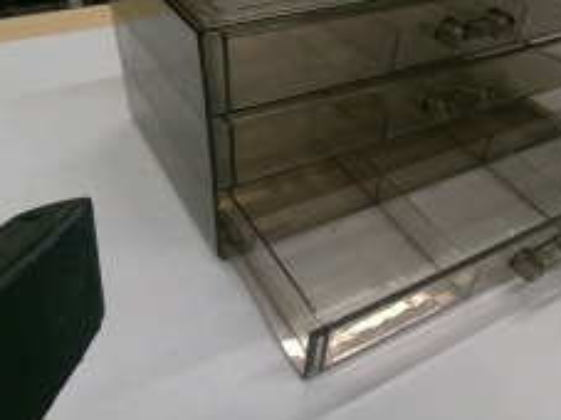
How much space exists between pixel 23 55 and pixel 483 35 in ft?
0.990

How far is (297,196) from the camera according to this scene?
0.764 feet

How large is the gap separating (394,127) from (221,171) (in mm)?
81

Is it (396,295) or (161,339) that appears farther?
(161,339)

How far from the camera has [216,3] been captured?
0.181 meters

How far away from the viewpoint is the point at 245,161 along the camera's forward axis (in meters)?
0.208

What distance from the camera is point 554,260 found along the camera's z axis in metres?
0.219

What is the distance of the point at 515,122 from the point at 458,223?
7.1 centimetres

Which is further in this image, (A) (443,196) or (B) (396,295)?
(A) (443,196)

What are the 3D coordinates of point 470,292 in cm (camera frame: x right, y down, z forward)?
(7.9, 3.4, 21.7)

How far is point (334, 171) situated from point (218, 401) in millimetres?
106

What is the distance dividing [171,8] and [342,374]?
142 millimetres

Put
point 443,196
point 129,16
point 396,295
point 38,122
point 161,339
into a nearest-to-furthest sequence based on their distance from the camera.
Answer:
point 396,295 → point 161,339 → point 129,16 → point 443,196 → point 38,122

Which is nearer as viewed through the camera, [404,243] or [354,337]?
[354,337]

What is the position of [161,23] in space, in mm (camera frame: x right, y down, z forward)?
(-43, -69, 201)

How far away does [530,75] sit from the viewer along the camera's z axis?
262mm

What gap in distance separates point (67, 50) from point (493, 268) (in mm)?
318

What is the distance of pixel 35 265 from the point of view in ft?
0.255

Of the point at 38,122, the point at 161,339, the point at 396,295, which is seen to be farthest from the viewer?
the point at 38,122

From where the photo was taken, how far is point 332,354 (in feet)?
0.625

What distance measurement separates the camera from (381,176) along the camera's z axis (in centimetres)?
25.2

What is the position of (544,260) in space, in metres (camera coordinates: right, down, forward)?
(0.111, 0.021, 0.218)

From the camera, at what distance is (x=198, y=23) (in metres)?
0.170
